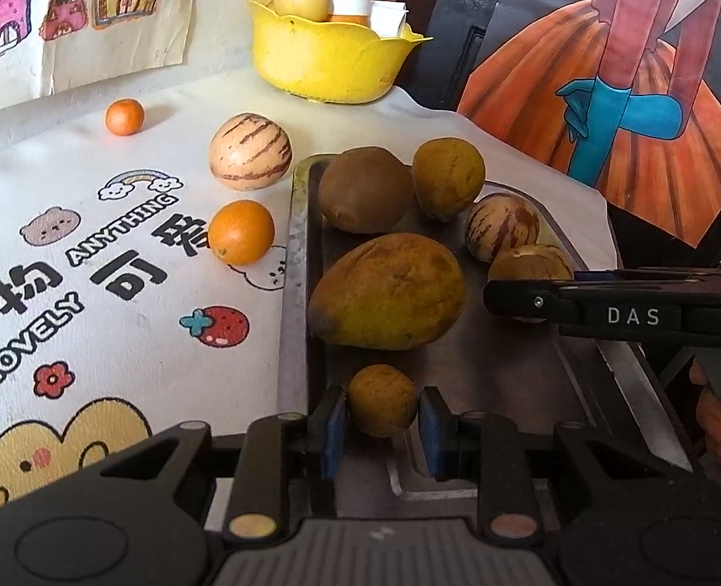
**Question:** Report the depth difference of pixel column 245, row 135 with respect to pixel column 257, row 384. I need it in m. Just the number.
**Answer:** 0.081

**Question:** Pixel column 650, row 101 is how far from the camera (m)? Just the number.
**Answer:** 0.631

**Question:** how far away is pixel column 517, row 512 from the camera in this shot
I need it in m. Just the number.
**Answer:** 0.061

**Question:** How much distance separates the camera from pixel column 184, row 209 (m)? Just the number.
**Answer:** 0.254

